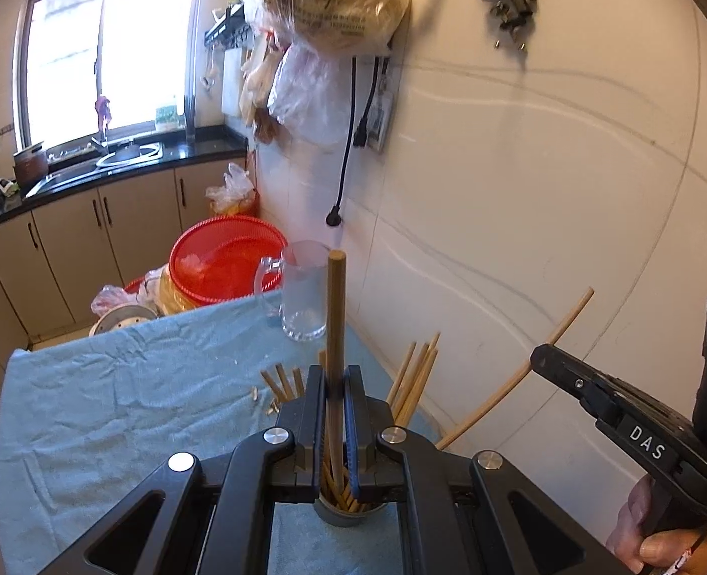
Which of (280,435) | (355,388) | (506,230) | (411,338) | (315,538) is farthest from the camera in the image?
(411,338)

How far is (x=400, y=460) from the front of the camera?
71 mm

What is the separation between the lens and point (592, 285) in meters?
0.28

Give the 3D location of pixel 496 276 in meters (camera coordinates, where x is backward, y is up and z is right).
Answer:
(-0.403, 0.017, 0.202)

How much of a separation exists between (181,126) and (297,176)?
115.2 centimetres

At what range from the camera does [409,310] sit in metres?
0.58

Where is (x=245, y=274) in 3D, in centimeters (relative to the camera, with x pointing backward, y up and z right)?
(-87.6, 3.9, -31.8)

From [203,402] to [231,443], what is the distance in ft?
0.26

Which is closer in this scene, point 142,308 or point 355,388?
point 355,388

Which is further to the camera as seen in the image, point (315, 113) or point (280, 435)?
point (315, 113)

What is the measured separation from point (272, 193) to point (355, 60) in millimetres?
677

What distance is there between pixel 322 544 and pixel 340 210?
654mm

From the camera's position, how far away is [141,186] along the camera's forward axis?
3.437 ft

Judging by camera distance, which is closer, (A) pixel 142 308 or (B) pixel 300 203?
(A) pixel 142 308

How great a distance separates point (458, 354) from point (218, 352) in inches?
15.76

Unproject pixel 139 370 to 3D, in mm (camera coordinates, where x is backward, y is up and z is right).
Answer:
(-392, -131, -339)

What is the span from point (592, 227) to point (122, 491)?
2.113 feet

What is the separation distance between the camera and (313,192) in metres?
0.80

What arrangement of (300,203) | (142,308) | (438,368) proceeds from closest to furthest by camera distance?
(438,368)
(142,308)
(300,203)

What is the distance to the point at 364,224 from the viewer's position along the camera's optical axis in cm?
64.2

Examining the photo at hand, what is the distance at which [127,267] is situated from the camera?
46.97 inches

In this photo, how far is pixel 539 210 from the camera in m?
0.32

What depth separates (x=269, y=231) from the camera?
87.9 cm
